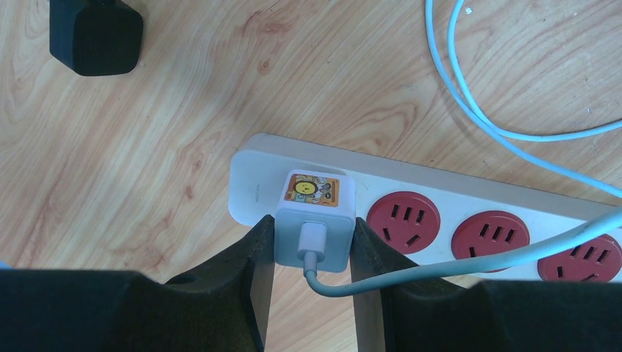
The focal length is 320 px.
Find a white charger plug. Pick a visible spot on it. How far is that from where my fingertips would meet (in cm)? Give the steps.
Where the fingertips would meet: pixel (315, 218), depth ≈ 14.9 cm
White charger plug: pixel (316, 213), depth ≈ 12.6 cm
Forward = object depth − fingertip depth = 12.6 − 14.9 = -2.3 cm
Right of the fingertips ≈ 0.1 cm
Down from the fingertips ≈ -0.5 cm
Total distance = √(forward² + right² + down²) = √((-2.3)² + 0.1² + (-0.5)²) = 2.4 cm
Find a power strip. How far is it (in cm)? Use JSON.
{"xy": [273, 154], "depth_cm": 15.8}
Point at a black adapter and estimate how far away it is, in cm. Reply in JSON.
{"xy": [96, 26], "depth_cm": 14.2}
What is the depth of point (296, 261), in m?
0.13
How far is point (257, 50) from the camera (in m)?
0.16
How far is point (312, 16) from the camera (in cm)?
15.4
